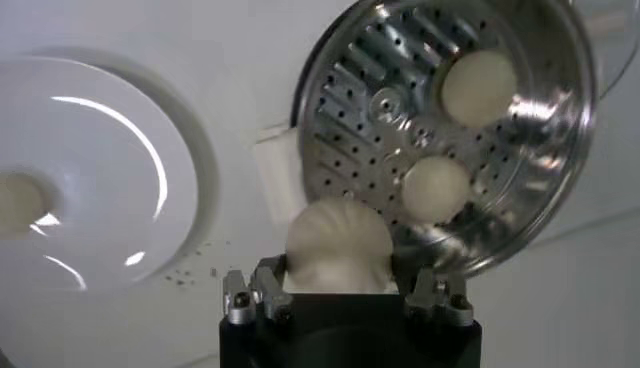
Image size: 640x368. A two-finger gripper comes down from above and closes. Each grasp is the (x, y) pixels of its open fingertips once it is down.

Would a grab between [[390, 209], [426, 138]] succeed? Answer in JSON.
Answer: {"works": false, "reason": "slips"}

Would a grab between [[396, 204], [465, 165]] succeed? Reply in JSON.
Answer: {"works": true}

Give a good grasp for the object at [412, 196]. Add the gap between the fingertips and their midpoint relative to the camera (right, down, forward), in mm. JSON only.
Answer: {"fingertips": [[416, 222], [448, 151]], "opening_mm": 88, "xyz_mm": [122, 3, 369]}

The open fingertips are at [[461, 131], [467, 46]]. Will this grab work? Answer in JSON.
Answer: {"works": true}

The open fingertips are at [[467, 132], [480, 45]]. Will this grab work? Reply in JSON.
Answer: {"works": true}

